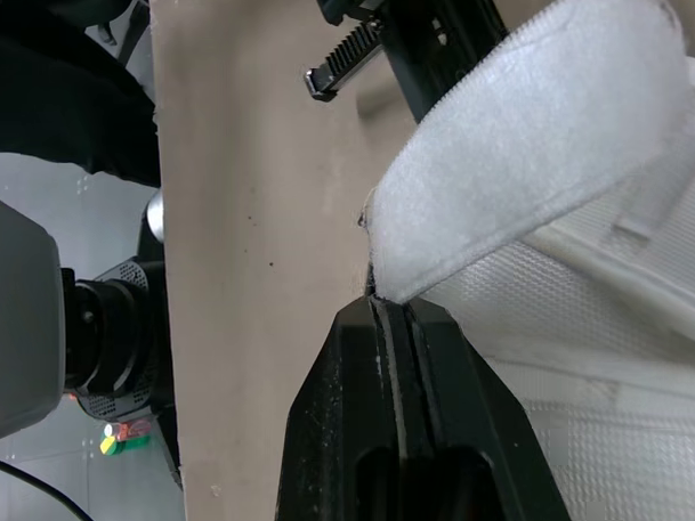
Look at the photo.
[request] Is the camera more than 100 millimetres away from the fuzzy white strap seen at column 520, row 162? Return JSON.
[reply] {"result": false}
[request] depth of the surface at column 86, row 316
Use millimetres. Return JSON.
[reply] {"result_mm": 315}
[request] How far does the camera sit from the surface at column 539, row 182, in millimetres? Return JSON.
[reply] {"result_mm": 63}
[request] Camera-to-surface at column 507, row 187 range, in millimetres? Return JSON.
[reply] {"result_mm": 66}
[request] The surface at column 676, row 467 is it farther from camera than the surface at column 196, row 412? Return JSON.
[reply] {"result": false}
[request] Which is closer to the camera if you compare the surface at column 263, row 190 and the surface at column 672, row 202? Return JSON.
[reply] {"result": "surface at column 672, row 202"}
